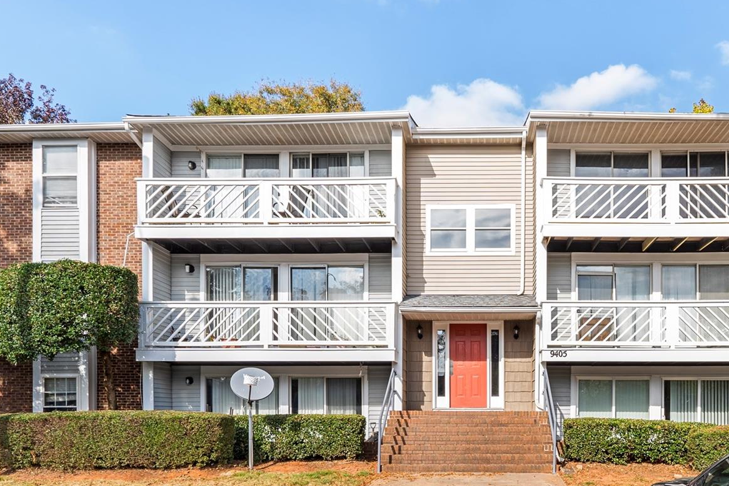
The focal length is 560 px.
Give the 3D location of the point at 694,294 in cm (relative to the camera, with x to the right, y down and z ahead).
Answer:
(817, 124, 1270)

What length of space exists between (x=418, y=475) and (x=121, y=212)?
10.1 m

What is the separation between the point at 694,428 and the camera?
10093mm

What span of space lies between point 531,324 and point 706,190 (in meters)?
5.19

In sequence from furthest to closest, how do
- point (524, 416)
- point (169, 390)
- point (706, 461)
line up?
point (169, 390)
point (524, 416)
point (706, 461)

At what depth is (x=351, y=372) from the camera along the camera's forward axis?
46.3ft

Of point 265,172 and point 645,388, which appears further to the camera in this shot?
point 265,172

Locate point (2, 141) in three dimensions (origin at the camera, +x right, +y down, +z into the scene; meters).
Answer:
(-8.71, -2.36, 16.31)

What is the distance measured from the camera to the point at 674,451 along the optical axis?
397 inches

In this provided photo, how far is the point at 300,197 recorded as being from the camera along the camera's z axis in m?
14.1

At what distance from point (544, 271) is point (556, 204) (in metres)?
1.59

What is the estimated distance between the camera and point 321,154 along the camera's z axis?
15.4 m

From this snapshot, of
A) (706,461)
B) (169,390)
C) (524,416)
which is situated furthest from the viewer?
(169,390)

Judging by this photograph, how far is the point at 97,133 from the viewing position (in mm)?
15672

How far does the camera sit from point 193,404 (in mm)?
14600

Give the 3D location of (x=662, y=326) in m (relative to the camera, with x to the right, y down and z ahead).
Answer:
(6.69, 1.85, 11.56)

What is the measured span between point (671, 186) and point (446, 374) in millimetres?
6952

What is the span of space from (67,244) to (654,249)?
575 inches

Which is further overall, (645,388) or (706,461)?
(645,388)

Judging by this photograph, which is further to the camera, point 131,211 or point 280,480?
point 131,211

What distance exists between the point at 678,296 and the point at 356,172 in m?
8.77

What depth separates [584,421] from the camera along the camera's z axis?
1080 centimetres

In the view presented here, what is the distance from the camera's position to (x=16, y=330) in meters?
12.8
